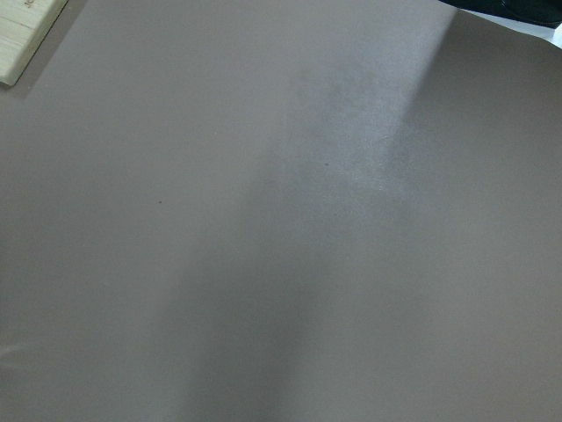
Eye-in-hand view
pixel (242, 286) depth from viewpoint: 393 mm
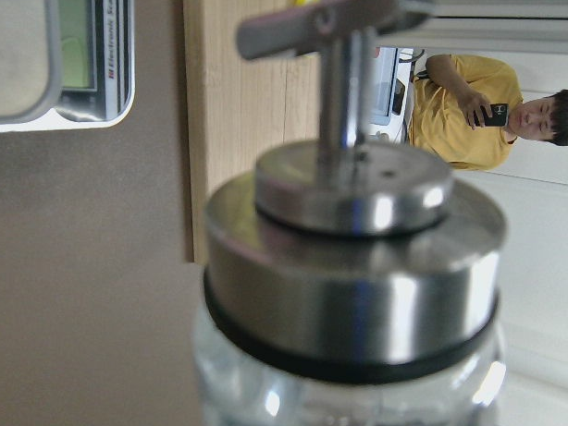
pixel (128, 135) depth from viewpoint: 260 mm
